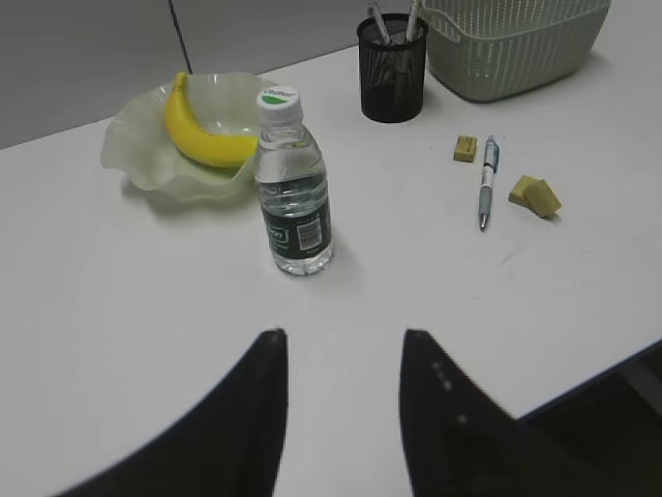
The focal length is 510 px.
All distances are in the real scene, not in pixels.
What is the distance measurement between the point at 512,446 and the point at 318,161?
33.3 cm

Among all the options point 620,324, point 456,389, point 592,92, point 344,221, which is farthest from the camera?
point 592,92

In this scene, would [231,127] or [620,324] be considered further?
[231,127]

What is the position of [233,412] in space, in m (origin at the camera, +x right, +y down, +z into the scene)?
(-0.016, 0.029, 0.082)

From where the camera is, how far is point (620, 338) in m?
0.40

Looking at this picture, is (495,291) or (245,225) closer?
(495,291)

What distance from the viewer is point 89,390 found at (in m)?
0.40

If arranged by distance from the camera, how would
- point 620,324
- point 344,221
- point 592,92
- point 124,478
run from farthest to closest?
point 592,92, point 344,221, point 620,324, point 124,478

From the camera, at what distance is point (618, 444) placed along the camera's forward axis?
99.2 centimetres

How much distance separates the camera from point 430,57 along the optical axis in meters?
0.67

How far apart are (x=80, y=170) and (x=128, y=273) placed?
0.634 feet

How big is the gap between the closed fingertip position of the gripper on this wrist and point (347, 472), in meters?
0.25

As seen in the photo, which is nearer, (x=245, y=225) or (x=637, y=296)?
(x=637, y=296)

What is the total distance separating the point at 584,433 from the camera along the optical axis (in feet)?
3.32

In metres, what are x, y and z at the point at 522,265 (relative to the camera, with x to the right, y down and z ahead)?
(0.169, 0.032, 0.452)

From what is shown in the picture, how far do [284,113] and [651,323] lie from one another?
12.83 inches

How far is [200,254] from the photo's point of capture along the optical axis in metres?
0.49

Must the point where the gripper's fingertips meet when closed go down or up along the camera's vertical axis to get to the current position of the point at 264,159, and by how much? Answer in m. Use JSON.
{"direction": "up", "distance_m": 0.088}

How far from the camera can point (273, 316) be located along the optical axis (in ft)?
1.42

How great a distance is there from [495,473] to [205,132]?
0.55 m

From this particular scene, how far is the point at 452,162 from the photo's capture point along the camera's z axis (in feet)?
1.83

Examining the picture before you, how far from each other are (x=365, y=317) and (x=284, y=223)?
104 mm

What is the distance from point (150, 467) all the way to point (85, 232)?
20.13 inches

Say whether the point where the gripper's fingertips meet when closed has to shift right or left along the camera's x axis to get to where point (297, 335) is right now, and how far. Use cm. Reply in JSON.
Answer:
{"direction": "left", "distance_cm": 3.1}

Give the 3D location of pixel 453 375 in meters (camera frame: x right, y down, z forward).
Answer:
(0.023, 0.027, 0.095)

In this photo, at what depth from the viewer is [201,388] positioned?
1.283 feet

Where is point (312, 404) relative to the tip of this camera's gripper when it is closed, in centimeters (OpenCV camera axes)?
(-1.6, 9.3, 25.6)
